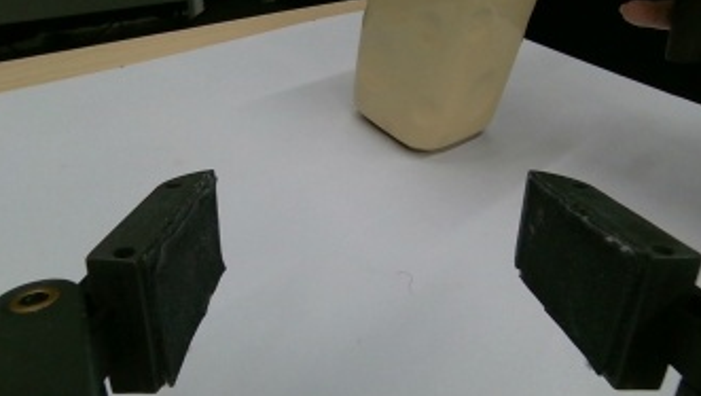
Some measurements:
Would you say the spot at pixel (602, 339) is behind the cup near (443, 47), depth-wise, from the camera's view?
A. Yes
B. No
B
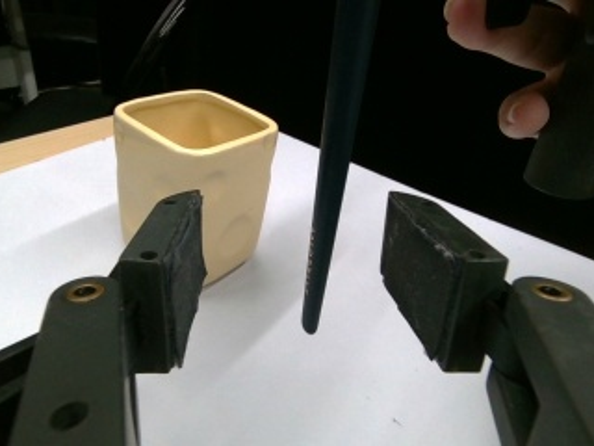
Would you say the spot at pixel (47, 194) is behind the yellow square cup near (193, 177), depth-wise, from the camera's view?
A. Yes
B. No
A
